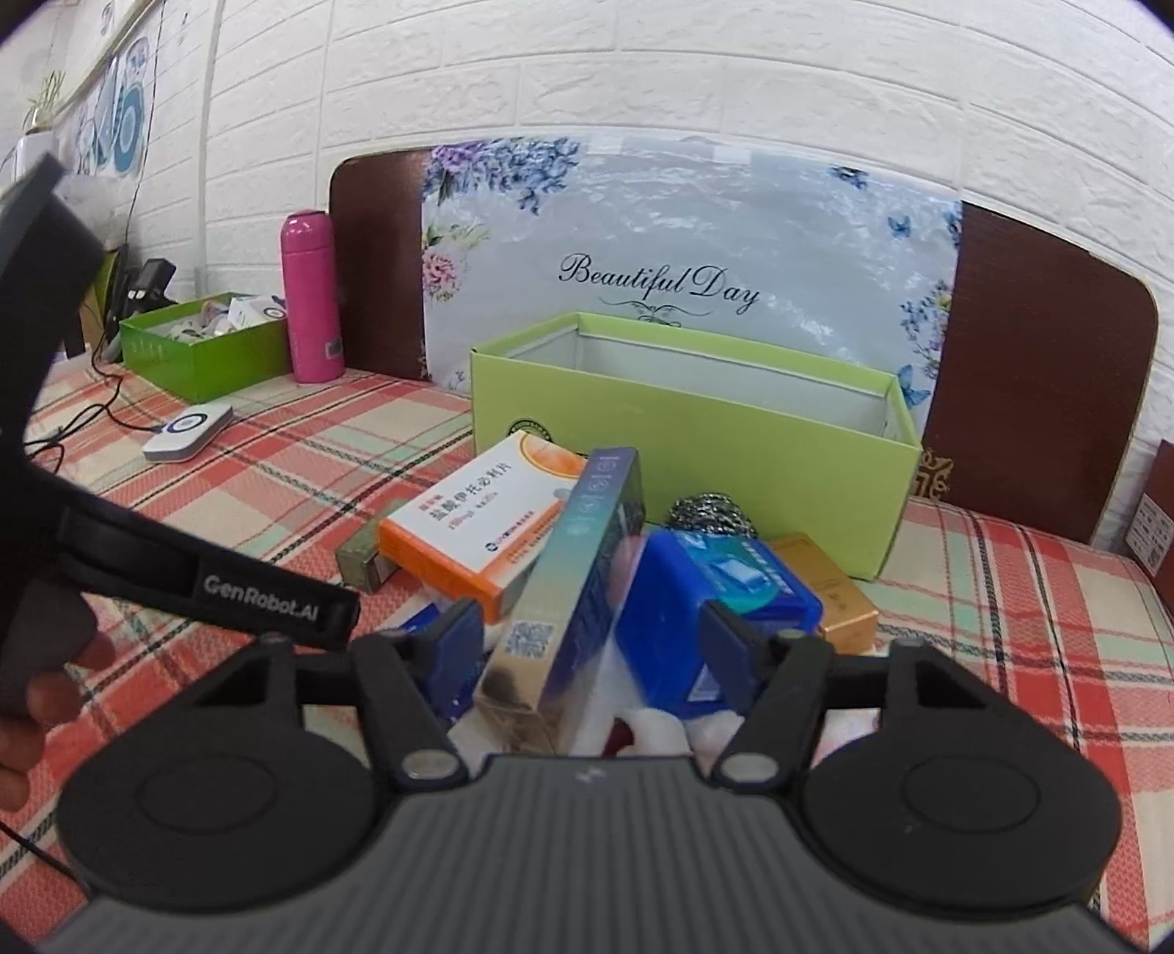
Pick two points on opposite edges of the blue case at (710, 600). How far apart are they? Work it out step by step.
Actual span ≈ 7.4 cm
Edges: (632, 672), (769, 548)
Span in pixels = √((769 - 632)² + (672 - 548)²) = 185 px
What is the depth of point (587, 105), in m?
0.409
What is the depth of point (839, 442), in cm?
26.3
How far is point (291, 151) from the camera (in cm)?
55.4
